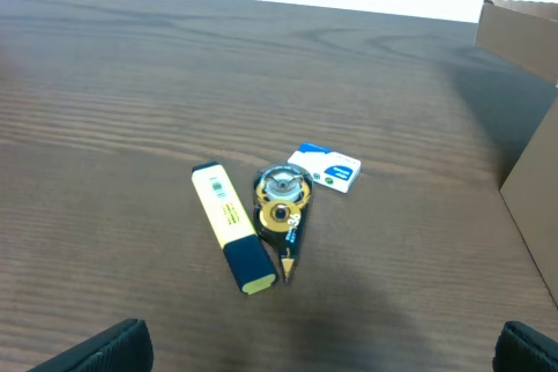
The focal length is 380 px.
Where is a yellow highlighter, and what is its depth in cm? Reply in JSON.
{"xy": [252, 267], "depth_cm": 23.5}
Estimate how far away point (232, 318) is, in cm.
22.7
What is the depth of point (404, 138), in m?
0.36
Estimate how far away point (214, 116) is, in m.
0.36
